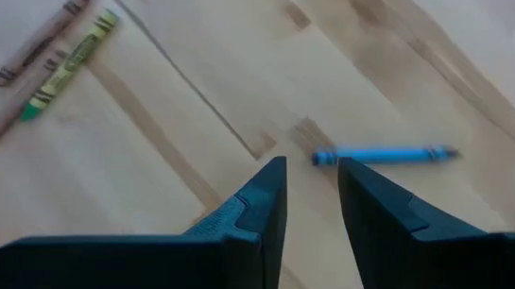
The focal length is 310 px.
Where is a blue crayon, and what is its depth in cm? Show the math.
Pixel: (382, 153)
Endpoints: (312, 157), (458, 153)
Apparent size = √((458 − 312)² + (157 − 153)²) = 146 px
True size ≈ 9.2 cm
Depth = focal length × true size / apparent size = 310 × 9.2 / 146 = 19.5 cm
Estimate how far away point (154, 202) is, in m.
0.20
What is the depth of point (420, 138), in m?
0.19
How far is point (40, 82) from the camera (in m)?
0.20
